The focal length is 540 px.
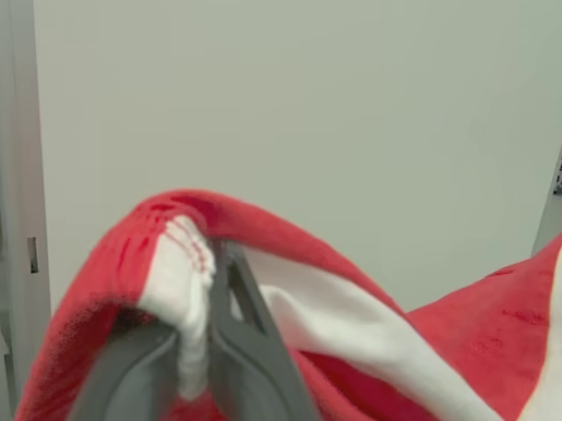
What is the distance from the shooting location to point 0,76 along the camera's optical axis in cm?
38.4

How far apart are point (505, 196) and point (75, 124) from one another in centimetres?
77.5

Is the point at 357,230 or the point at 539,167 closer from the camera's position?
the point at 357,230

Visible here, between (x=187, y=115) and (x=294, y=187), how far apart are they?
0.18 meters

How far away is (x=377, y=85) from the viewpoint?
679 millimetres

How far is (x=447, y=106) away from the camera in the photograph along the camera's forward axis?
0.79 metres

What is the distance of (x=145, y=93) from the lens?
1.544 ft

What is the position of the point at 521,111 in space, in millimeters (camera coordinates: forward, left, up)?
(927, -369, 154)

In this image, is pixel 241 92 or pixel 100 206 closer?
pixel 100 206

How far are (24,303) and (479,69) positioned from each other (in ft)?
2.23

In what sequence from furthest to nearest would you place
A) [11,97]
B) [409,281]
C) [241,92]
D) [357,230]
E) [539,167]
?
[539,167], [409,281], [357,230], [241,92], [11,97]

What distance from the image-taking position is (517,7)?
0.83 meters

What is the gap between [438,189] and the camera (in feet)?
2.75

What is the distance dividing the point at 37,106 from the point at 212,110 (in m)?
0.17

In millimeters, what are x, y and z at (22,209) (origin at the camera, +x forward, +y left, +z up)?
(424, 219, 1)

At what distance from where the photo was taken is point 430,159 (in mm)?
803

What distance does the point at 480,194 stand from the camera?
923mm

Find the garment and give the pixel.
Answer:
(453,368)
